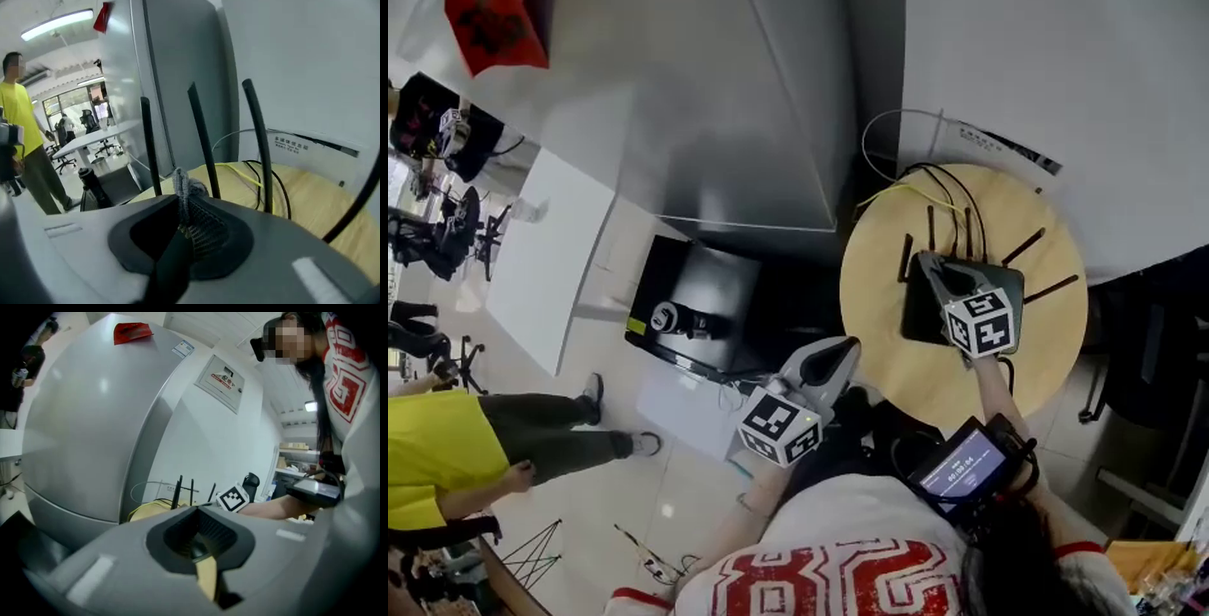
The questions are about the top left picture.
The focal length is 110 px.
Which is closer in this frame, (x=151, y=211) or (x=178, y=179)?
(x=151, y=211)

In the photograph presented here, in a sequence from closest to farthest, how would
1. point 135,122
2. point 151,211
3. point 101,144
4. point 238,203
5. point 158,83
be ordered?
1. point 151,211
2. point 238,203
3. point 158,83
4. point 135,122
5. point 101,144

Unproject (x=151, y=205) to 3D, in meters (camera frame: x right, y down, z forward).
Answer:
(-0.029, 0.042, 0.081)

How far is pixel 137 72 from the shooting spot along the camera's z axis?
216 millimetres

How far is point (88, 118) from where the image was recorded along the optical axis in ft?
6.42

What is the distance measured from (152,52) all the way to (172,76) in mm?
90

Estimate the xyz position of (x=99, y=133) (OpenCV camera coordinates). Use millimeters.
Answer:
(-811, -155, 826)

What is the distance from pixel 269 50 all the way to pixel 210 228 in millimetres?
408

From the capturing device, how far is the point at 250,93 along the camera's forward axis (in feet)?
0.27

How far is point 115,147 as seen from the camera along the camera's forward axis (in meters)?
2.29

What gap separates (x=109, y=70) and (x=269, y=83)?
0.61 metres

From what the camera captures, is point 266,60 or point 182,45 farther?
point 182,45

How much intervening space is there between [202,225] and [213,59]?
0.59m

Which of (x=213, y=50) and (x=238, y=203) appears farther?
(x=213, y=50)

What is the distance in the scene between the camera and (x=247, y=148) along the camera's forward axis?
411mm

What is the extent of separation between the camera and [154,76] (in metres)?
0.25

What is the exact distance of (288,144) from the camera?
0.879ft

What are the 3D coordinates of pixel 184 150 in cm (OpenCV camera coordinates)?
(-2.0, -0.7, 40.1)

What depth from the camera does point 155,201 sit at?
0.286ft

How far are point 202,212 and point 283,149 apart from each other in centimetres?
34.5

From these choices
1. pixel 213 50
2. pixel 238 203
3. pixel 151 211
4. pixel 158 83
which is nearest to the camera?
pixel 151 211

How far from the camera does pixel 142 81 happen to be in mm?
227

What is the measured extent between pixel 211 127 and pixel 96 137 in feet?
2.83
